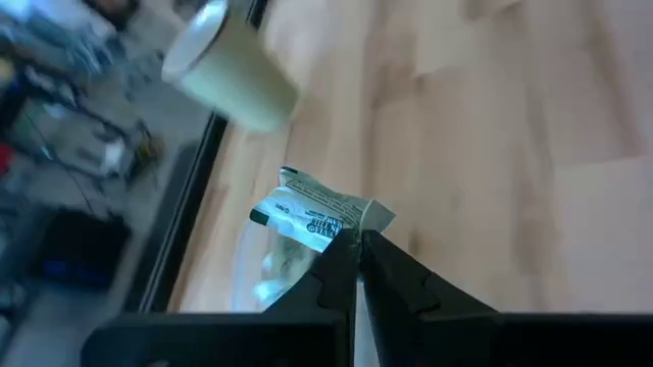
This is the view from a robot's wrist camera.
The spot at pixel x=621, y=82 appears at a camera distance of 0.195 m.
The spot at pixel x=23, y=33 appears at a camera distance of 3.242 m.
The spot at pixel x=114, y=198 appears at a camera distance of 2.852 m.
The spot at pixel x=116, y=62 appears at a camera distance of 3.878 m.
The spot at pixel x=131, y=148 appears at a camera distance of 2.939 m.
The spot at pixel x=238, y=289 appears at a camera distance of 0.305 m.
